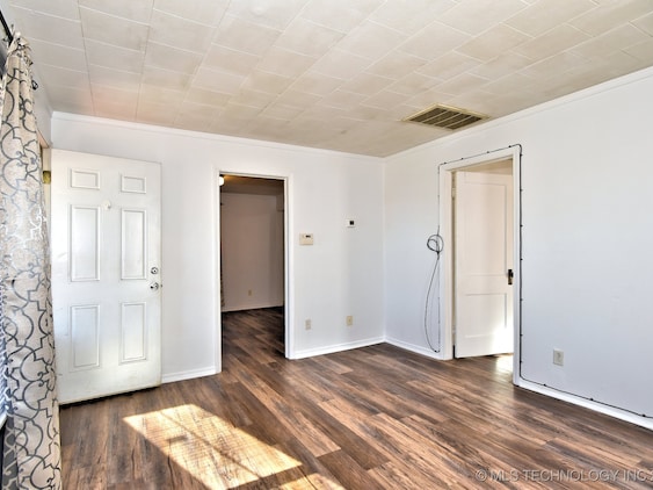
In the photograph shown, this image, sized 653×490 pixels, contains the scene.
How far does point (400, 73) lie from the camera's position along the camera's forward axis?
2.46 m

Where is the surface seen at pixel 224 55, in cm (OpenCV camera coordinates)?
(-61, -113, 216)

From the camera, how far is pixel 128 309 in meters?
3.08

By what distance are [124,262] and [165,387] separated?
118 cm

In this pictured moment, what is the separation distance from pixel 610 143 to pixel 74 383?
4453 mm

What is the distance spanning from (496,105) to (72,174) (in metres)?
3.49

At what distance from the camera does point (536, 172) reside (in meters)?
3.16

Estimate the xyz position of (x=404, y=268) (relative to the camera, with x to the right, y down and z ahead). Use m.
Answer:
(0.95, 0.29, 4.51)

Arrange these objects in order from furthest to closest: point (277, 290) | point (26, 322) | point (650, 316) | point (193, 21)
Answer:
1. point (277, 290)
2. point (650, 316)
3. point (193, 21)
4. point (26, 322)

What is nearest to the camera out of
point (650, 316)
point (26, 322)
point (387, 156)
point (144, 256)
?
point (26, 322)

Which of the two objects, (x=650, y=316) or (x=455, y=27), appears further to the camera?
(x=650, y=316)

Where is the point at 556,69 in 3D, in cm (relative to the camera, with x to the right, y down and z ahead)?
(150, -115, 244)

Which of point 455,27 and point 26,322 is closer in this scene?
point 26,322

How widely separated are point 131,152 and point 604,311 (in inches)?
161

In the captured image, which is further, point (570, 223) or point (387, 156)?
point (387, 156)

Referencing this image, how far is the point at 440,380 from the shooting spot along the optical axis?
11.3ft

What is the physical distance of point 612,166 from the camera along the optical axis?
270cm

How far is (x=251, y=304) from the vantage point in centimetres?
718

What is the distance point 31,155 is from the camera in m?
1.54

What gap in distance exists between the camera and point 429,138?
156 inches

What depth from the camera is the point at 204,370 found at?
354cm

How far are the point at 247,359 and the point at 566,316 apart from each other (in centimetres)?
307

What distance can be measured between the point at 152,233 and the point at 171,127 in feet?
3.40
